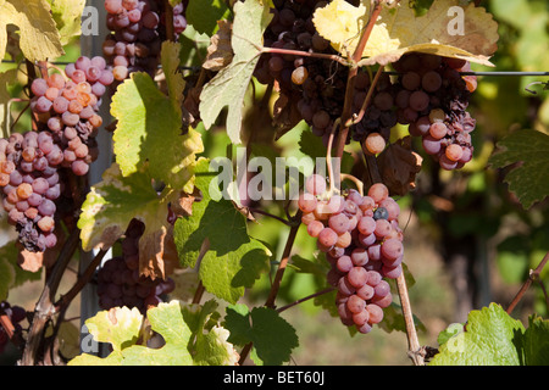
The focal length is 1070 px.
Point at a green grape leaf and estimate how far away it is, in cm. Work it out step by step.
Position in the image: (173, 332)
Edge pixels: (68, 362), (227, 336)
Span in pixels = √((227 - 68)² + (362 - 336)²) = 161 px
True span ≈ 11.5 cm
Depth = focal length · true span / span in pixels = 1070 · 11.5 / 161 = 76.4 cm
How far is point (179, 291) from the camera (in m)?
0.935
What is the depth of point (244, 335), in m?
0.775
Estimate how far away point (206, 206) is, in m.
0.782
